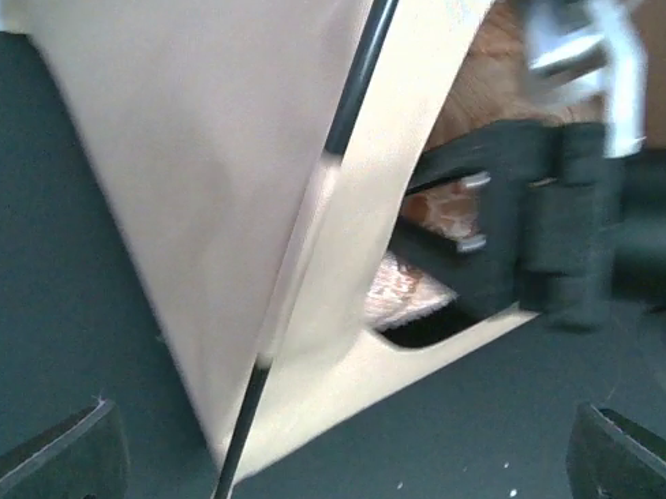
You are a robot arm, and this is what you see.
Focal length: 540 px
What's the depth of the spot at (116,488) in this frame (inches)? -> Approximately 3.6 inches.
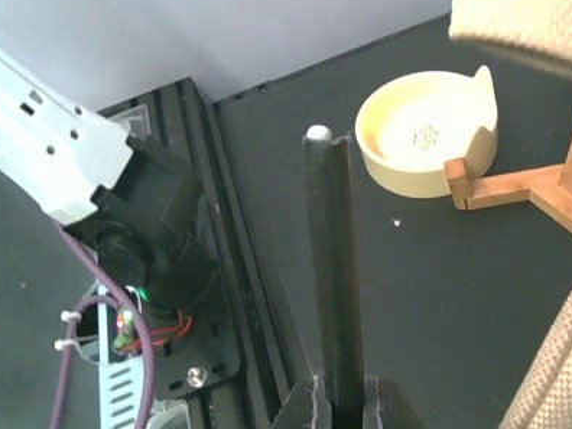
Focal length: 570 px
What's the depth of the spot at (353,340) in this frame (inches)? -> Approximately 3.1 inches.
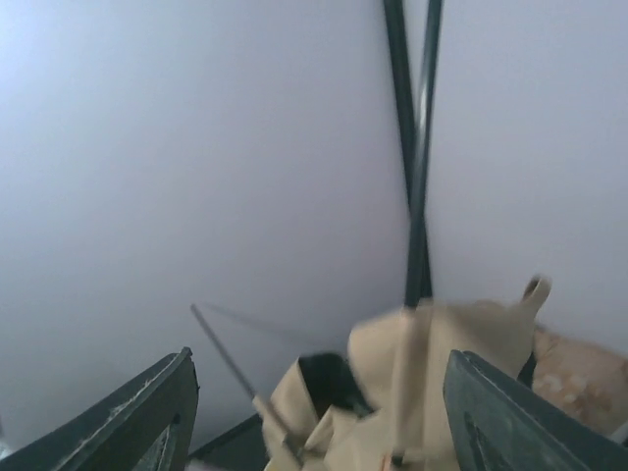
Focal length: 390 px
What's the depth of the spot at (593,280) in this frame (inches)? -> Approximately 24.7 inches.
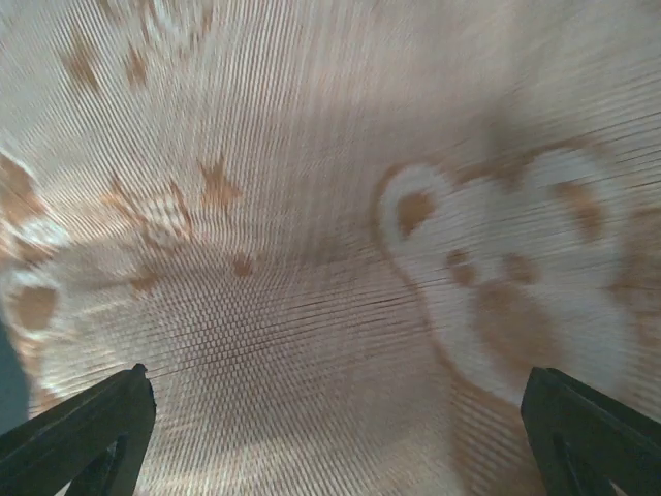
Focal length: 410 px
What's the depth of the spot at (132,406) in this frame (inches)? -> Approximately 3.4 inches.
